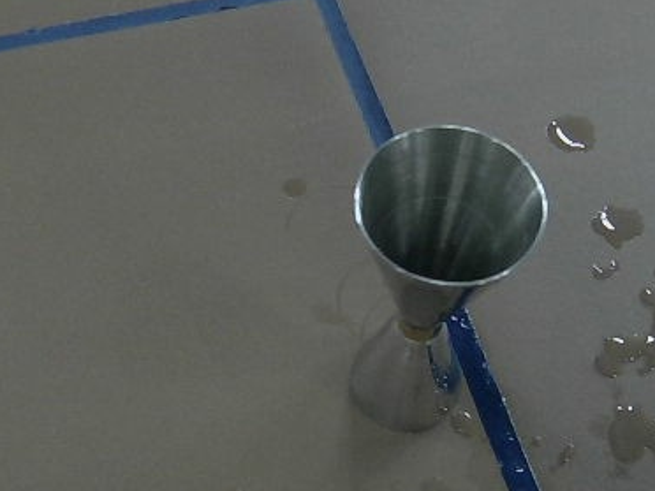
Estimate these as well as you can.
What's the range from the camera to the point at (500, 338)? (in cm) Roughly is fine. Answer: 31 cm
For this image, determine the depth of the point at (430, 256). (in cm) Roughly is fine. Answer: 24 cm
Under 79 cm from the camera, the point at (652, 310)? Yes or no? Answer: yes
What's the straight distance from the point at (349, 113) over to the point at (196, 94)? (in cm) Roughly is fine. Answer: 7 cm
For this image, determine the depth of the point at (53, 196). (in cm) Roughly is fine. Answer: 35 cm
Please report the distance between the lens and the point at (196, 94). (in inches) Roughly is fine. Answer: 15 in
